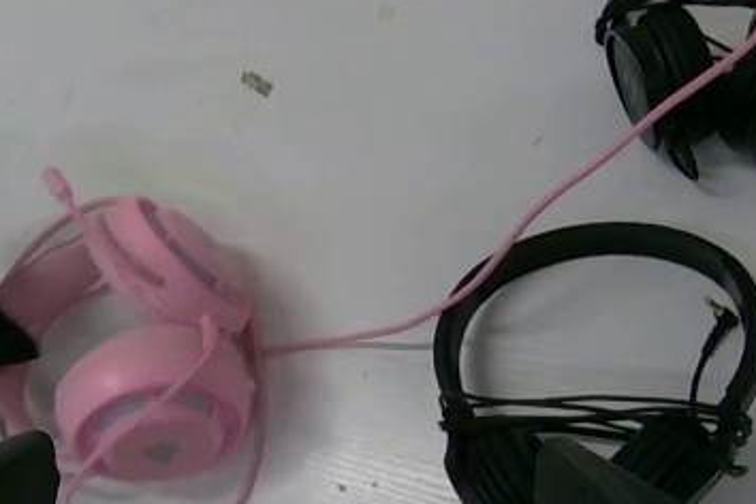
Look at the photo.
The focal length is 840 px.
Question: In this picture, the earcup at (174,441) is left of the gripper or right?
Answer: left

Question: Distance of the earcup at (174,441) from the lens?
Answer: 44.0 centimetres

